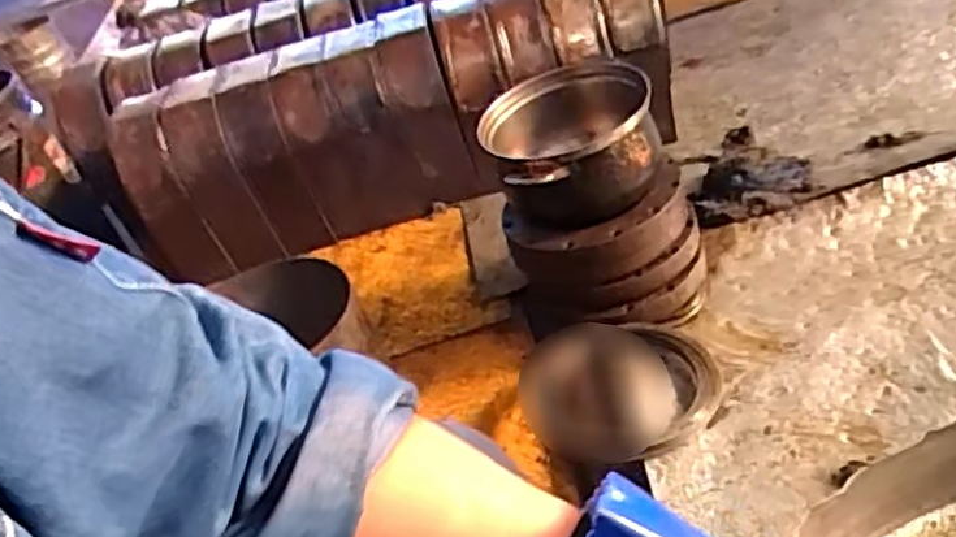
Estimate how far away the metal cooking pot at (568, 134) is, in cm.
104.3
